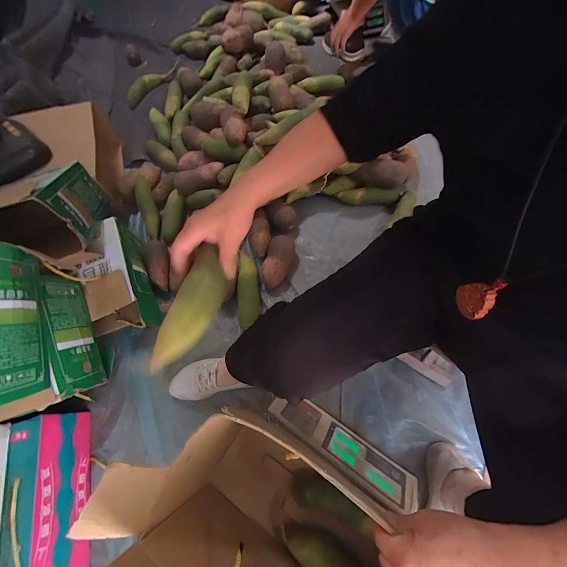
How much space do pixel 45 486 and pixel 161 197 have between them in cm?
78.3

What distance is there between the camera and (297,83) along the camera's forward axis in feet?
3.360

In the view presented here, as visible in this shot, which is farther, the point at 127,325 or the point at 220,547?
the point at 127,325

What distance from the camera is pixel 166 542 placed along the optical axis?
0.302 metres

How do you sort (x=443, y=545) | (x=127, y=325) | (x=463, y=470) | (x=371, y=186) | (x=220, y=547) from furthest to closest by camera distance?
(x=371, y=186)
(x=127, y=325)
(x=463, y=470)
(x=220, y=547)
(x=443, y=545)

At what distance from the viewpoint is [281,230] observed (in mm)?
822

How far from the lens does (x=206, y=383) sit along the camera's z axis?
606 millimetres

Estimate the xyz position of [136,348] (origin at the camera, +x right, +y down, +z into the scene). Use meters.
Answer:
(-0.394, 0.174, 0.731)

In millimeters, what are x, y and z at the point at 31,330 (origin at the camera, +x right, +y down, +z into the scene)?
(-450, 84, 487)

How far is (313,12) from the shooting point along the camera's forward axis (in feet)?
4.370

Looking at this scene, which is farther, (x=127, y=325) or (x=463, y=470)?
(x=127, y=325)

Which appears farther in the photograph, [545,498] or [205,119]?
[205,119]

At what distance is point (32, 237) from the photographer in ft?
2.388

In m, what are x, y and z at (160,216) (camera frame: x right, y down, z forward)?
(-0.418, -0.229, 0.925)

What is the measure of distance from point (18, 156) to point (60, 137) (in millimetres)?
230

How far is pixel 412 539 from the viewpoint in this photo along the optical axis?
0.851 ft

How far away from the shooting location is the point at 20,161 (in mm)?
792

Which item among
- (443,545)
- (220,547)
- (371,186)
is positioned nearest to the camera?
(443,545)

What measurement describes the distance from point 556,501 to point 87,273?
1011 millimetres

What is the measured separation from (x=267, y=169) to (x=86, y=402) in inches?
28.42

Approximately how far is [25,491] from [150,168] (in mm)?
879

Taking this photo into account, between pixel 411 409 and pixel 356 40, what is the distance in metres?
1.379

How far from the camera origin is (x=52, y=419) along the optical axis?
56.6 centimetres
